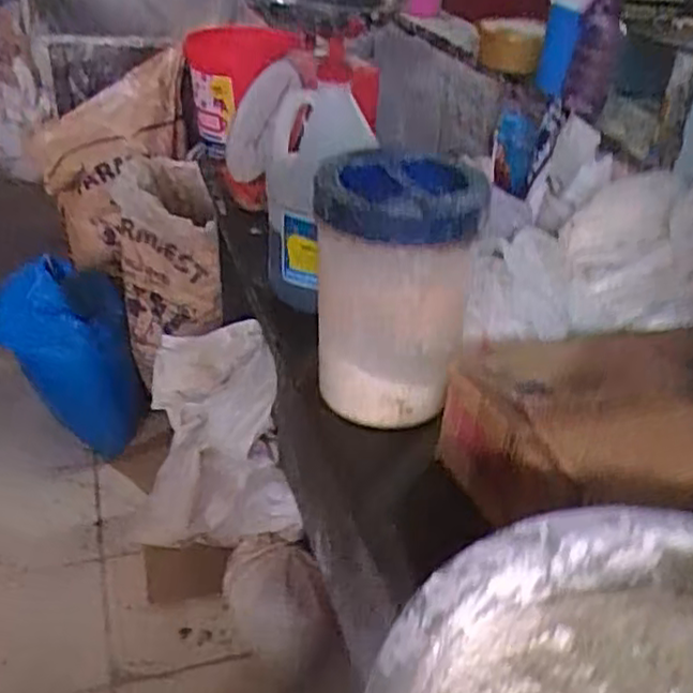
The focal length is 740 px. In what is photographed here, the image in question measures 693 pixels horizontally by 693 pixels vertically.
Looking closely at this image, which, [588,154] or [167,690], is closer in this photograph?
[588,154]

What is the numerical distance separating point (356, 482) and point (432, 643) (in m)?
0.395

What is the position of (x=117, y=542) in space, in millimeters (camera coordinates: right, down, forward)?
(-478, 410, 1561)

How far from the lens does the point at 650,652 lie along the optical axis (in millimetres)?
397

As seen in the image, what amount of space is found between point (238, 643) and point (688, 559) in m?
1.095

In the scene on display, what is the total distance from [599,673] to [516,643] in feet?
0.207

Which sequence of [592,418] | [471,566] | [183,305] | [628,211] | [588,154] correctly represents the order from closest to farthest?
[471,566] < [592,418] < [628,211] < [588,154] < [183,305]

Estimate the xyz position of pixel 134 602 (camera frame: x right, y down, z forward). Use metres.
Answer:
(-0.417, 0.505, 1.465)

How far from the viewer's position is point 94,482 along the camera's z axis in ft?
5.654

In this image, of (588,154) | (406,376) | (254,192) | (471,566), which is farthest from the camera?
(254,192)

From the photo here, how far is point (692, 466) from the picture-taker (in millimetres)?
565

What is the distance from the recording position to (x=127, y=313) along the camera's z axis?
1.757m

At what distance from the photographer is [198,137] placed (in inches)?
75.16

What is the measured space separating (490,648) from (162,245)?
1349mm

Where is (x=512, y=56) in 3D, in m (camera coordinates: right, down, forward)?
(0.289, -0.502, 1.302)

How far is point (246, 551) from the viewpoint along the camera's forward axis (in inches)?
56.61

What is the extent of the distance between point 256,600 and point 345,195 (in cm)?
98.2

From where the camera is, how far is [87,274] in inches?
73.82

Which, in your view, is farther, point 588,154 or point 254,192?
point 254,192

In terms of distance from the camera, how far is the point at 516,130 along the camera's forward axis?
118.3cm

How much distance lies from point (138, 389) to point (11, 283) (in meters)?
0.379

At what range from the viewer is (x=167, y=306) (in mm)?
1698

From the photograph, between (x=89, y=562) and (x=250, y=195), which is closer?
(x=250, y=195)
